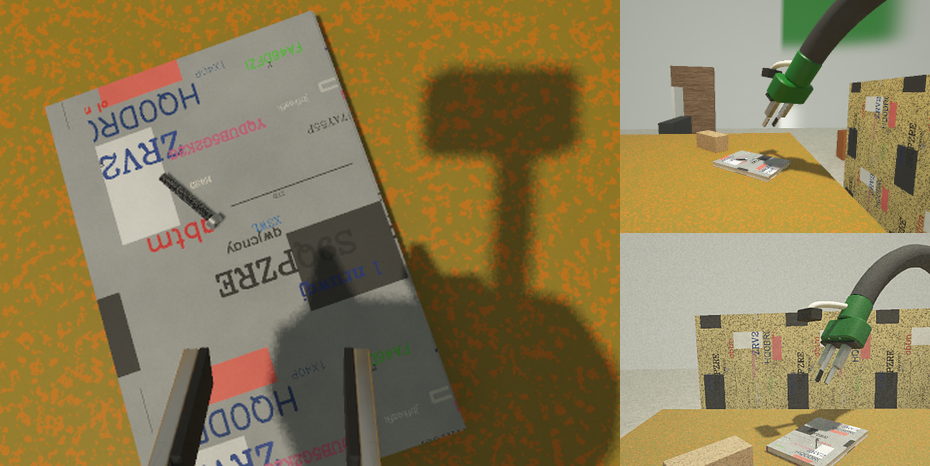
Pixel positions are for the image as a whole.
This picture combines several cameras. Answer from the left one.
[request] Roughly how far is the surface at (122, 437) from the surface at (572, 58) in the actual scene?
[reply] 243 mm
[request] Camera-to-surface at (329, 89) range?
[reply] 233 mm
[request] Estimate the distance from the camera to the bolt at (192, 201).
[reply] 229 mm
